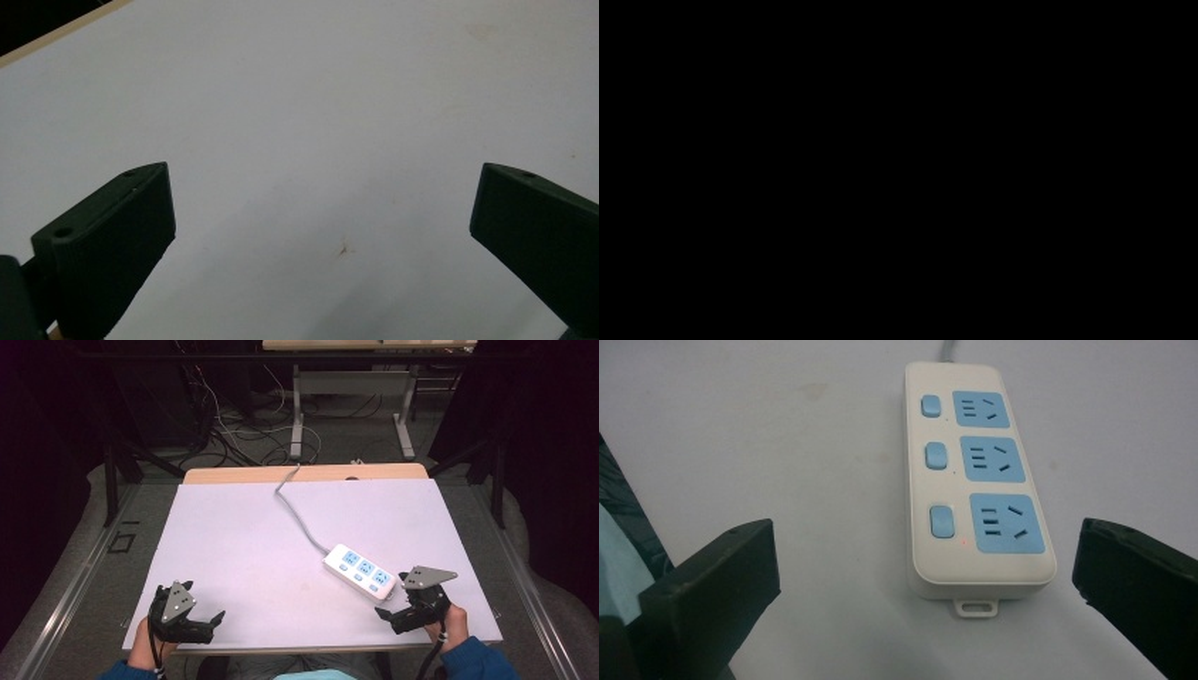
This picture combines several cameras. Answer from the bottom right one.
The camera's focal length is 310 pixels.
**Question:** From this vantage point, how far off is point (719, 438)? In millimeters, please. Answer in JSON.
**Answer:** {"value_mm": 211}

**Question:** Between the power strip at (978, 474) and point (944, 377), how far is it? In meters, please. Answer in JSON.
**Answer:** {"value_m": 0.085}

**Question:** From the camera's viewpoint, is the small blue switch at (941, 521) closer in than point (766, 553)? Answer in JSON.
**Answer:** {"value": false}

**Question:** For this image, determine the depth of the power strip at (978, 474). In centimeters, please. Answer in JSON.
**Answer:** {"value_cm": 17.1}

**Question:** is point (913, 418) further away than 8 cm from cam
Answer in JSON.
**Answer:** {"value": true}

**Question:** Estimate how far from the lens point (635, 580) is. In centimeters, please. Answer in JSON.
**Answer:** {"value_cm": 15.3}

